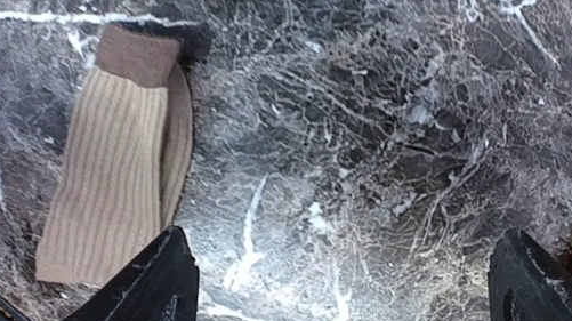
1. Moving the bare marble horizontally to reach the tan ribbed sock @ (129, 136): right or left?
left
2. The bare marble is where the darker brown cuff has to end up. Which way does it move, left or right?
right
3. Looking at this image, if the gripper moves 3 inches forward, will the fingertips travel beyond the bare marble? Reply YES or NO.
NO
4. The tan ribbed sock won't move. To reach it, does the darker brown cuff go up or down in the image?
down
5. Taking the tan ribbed sock as the starting point, is the bare marble up or down in the frame?
up
